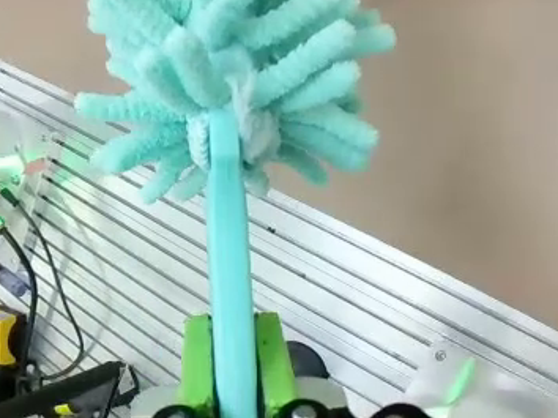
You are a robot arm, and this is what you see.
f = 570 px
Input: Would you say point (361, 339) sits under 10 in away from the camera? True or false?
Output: false
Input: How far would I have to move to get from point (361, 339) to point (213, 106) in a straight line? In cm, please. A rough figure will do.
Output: Just about 50 cm.
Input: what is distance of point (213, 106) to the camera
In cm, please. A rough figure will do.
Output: Depth: 14 cm.
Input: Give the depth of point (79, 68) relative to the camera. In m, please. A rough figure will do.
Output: 0.56 m or so.
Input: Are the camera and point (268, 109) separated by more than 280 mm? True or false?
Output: false
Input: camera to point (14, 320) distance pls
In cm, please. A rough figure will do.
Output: The camera is 79 cm from point (14, 320).
